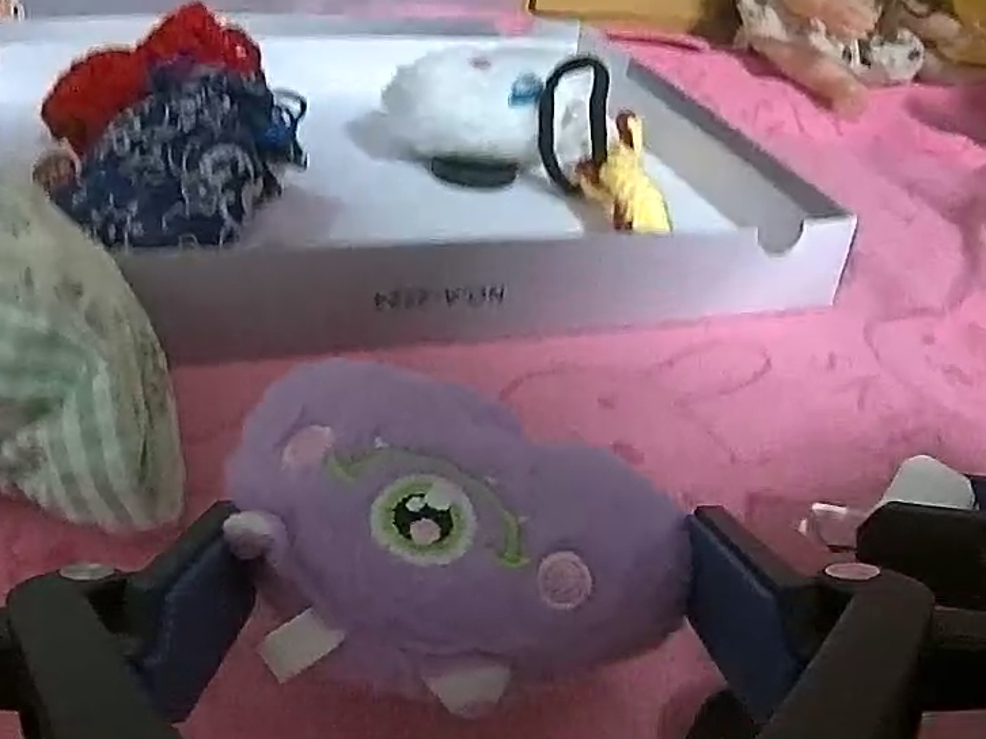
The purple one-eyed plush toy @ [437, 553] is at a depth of 5.2 in.
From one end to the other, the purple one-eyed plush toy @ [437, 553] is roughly 2.6 in.
